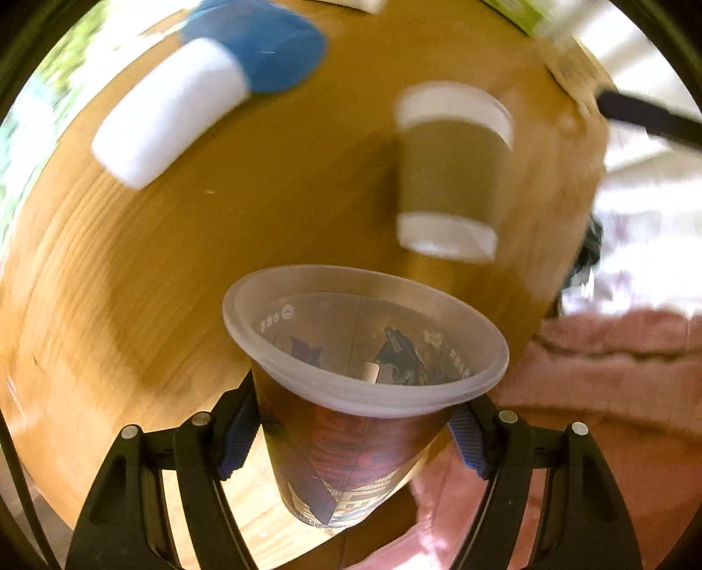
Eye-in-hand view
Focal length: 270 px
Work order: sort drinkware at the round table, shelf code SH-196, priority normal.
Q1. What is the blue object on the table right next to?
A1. A white cup lying on its side.

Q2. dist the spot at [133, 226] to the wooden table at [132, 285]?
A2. 4.0 cm

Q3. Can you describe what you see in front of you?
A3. Your gripper is around a translucent plastic cup with printed artwork, above a round wooden table. A white cup on its side, a blue object and a white cup with a brown band are on the table. Pinkish fabric is at the lower right, and there is bright white material behind it.

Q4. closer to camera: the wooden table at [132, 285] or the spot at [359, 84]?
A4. the wooden table at [132, 285]

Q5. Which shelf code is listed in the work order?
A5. SH-196

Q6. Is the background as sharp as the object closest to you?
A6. No, the background is blurrier.

